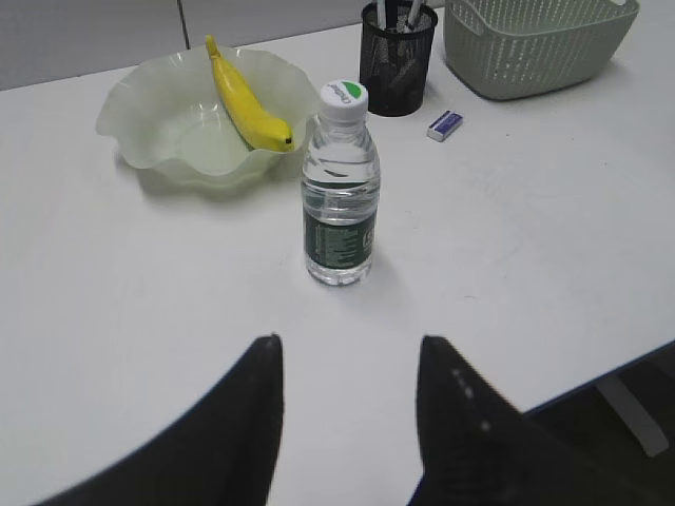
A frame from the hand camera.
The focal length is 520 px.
### How far does the hand have to reach forward to get level with the bottle?
A. 255.9 cm
B. 53.2 cm
C. 116.7 cm
D. 24.3 cm
D.

### How far is the bottle displaced sideways from the gripper fingers?
Left 0.2 cm

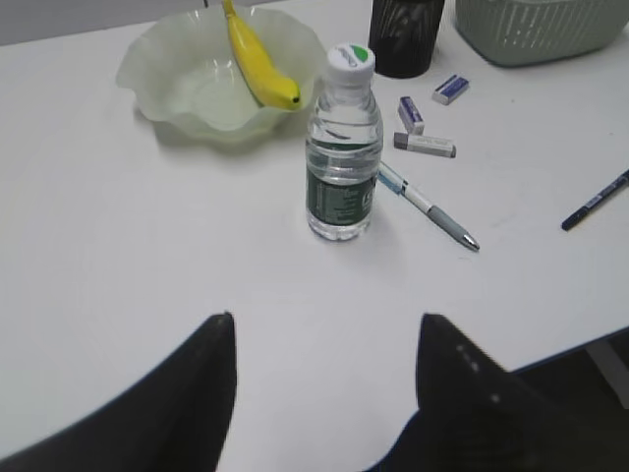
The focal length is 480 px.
### How far does the hand have to reach forward to get level with the bottle?
A. 34.1 cm
B. 23.5 cm
B.

### How far is the bottle displaced sideways from the gripper fingers?
Right 1.5 cm

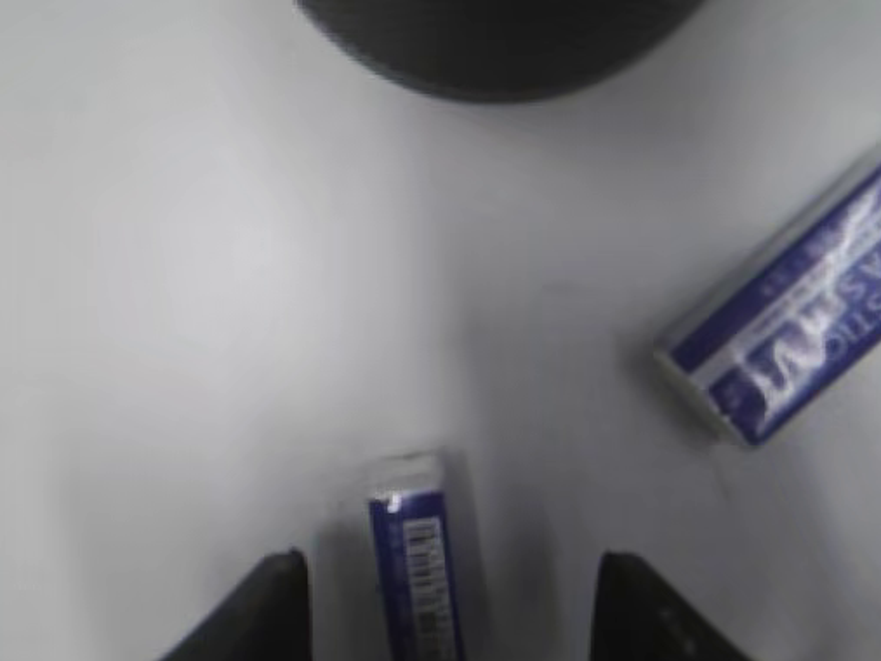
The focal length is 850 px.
### How far is the blue-and-white eraser at pixel (423,644) displaced sideways from the gripper fingers?
Left 0.4 cm

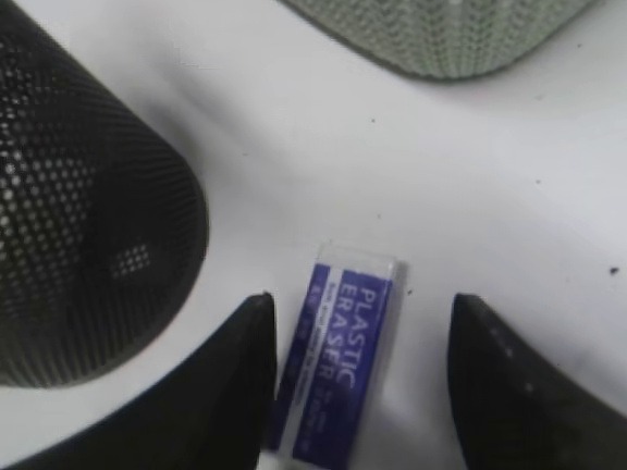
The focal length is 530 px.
### How far is the basket at pixel (435,2) displaced sideways from the gripper fingers?
Right 1.4 cm

